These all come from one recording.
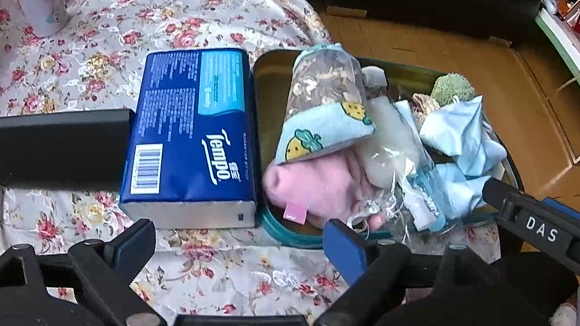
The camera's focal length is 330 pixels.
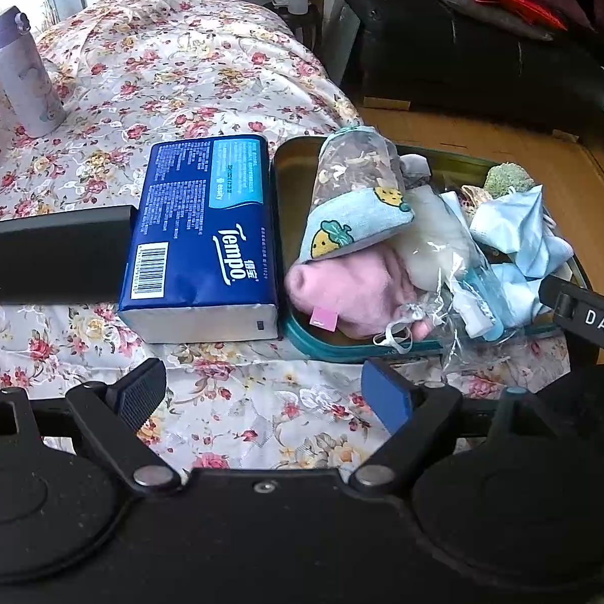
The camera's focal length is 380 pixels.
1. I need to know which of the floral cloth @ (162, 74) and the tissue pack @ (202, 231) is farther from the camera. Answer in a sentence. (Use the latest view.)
The floral cloth is further away.
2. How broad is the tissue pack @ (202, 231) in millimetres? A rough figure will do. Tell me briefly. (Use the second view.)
Somewhere near 92 mm.
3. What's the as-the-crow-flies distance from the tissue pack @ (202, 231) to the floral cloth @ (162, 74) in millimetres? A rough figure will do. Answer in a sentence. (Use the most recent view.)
I'd say 354 mm.
